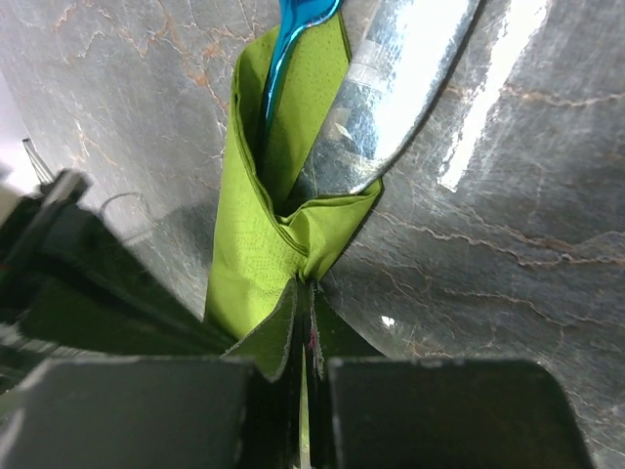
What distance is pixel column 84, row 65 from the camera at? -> 24.0 cm
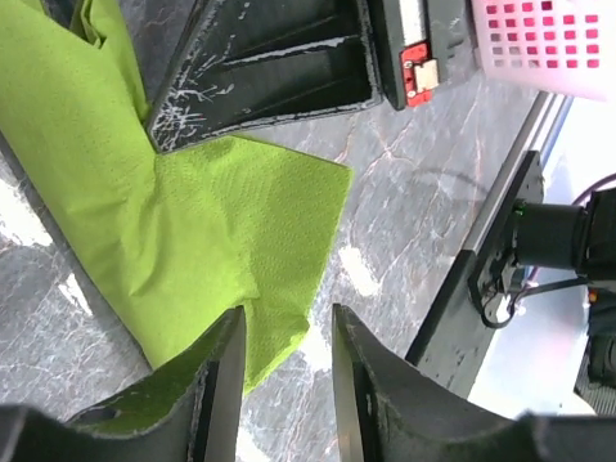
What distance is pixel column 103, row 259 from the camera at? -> 16.5 cm
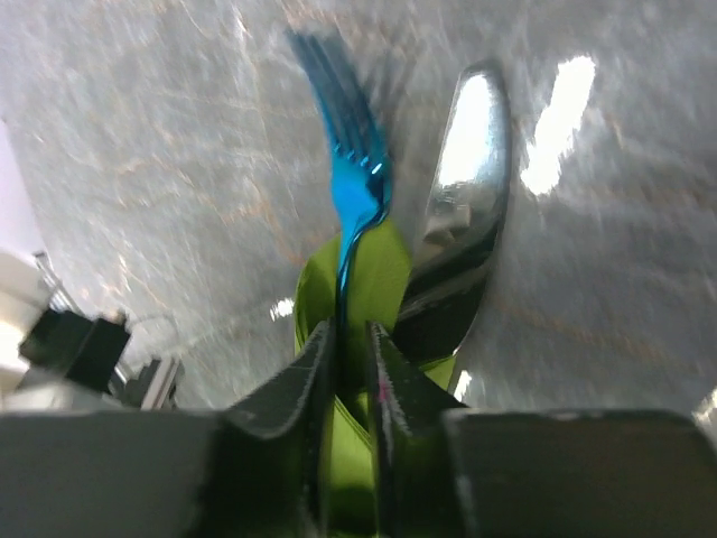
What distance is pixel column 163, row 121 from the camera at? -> 21.1 cm
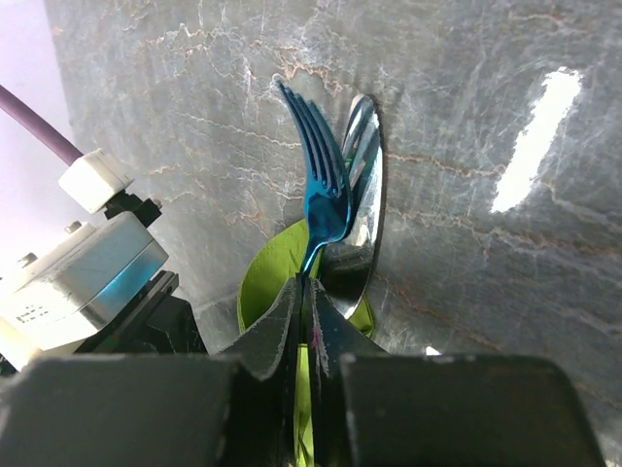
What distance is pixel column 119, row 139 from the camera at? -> 34.3 cm
